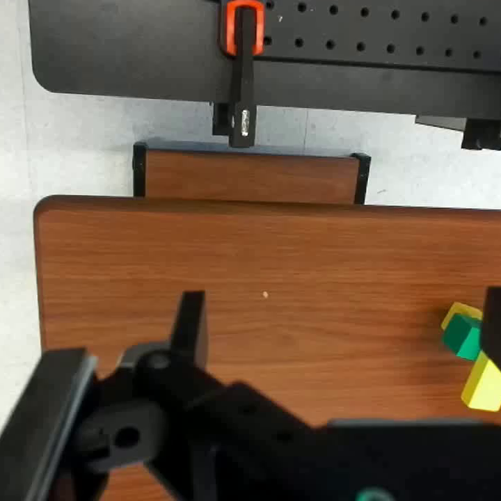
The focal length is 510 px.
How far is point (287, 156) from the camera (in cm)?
119.9
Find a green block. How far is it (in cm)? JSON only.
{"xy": [463, 329], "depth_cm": 44.6}
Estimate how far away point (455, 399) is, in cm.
53.0
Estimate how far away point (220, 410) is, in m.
0.091
